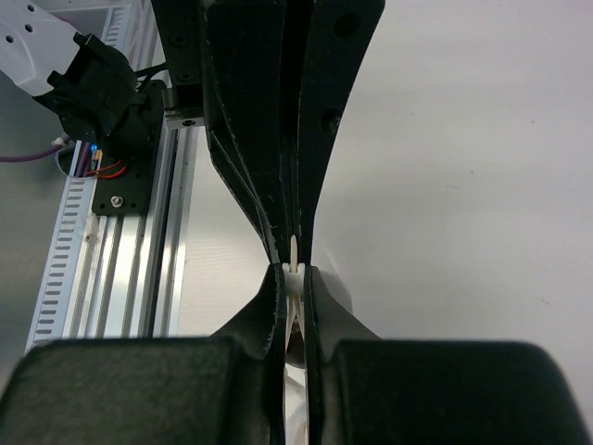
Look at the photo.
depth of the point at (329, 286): 40 centimetres
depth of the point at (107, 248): 43 centimetres
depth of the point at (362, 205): 43 centimetres
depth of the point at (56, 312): 41 centimetres
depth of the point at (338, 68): 11 centimetres
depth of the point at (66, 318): 41 centimetres
